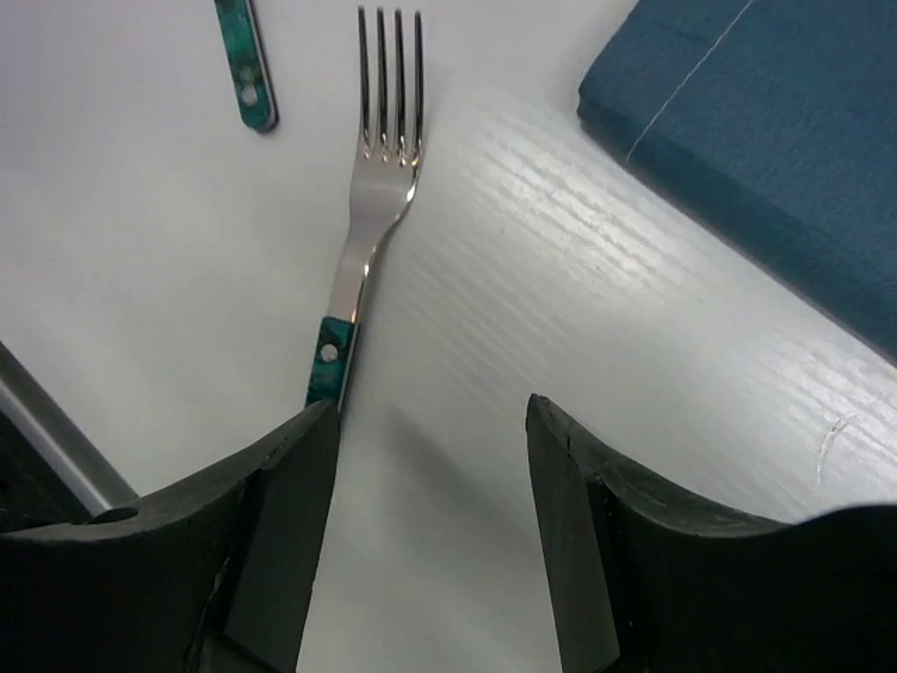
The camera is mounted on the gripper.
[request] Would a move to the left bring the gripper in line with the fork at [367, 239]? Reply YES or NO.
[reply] YES.
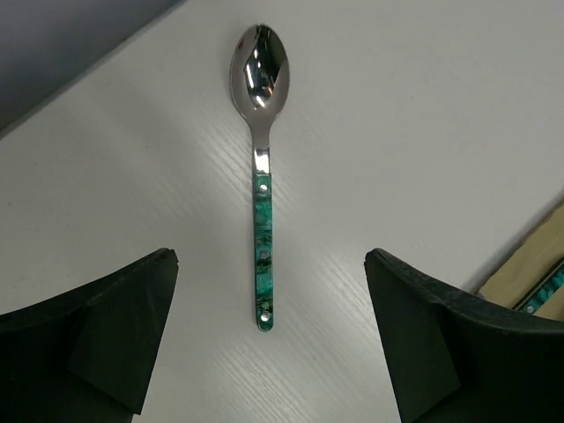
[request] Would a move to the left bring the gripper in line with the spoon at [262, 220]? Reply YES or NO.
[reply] YES.
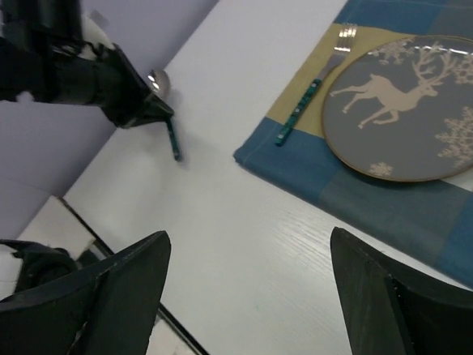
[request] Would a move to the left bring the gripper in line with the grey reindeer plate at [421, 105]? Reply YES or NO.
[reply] NO.
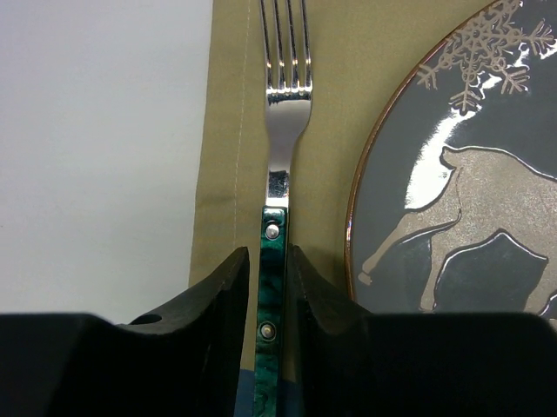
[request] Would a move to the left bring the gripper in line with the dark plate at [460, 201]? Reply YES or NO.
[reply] NO.
